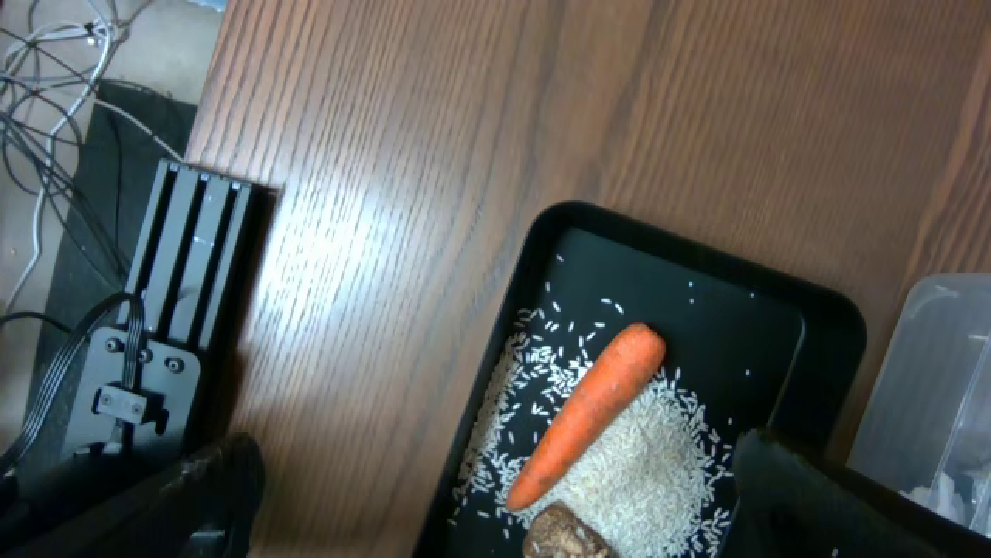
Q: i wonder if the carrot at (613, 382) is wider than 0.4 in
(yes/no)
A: yes
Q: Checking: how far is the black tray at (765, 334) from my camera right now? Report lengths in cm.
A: I'd say 29.8 cm.
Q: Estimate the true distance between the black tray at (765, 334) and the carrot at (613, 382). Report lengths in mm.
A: My estimate is 100 mm.
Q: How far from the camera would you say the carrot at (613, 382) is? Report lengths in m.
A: Depth: 0.280 m.
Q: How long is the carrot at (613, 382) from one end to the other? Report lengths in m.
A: Looks like 0.133 m.
